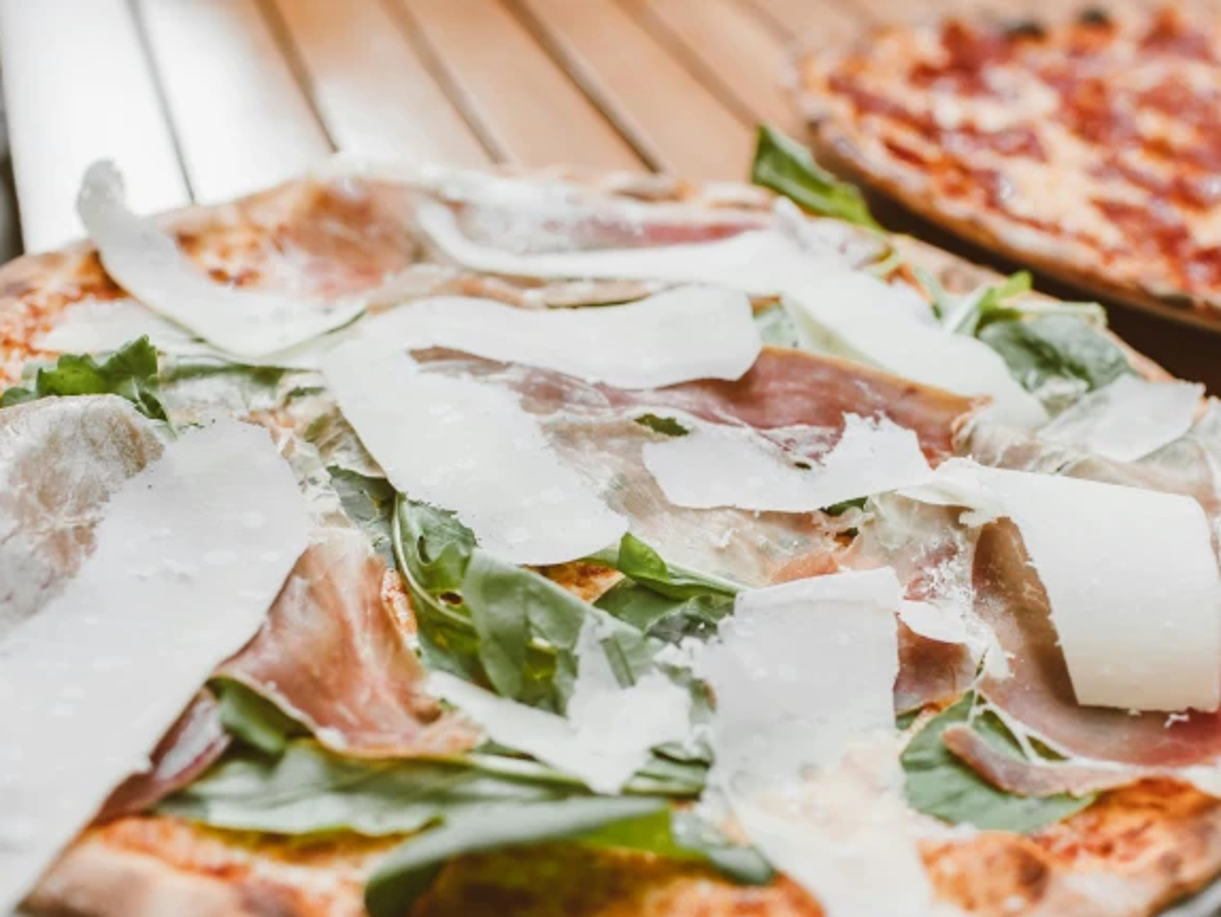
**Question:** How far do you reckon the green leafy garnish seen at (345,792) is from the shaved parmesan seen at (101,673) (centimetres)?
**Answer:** 4.8

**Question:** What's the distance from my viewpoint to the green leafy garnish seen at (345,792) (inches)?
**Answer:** 13.5

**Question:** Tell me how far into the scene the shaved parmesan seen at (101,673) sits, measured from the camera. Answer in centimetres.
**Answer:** 34.3

